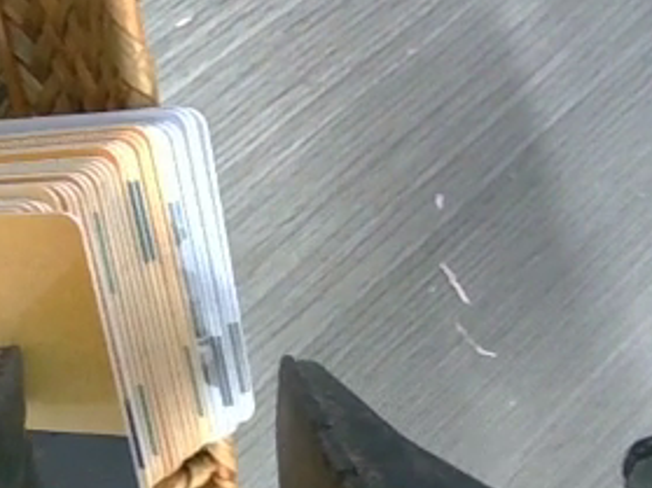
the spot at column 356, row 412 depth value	11.7 centimetres
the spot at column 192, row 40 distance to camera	22.0 centimetres
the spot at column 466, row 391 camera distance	29.9 centimetres
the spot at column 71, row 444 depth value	14.6 centimetres
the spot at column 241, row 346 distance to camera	16.2 centimetres
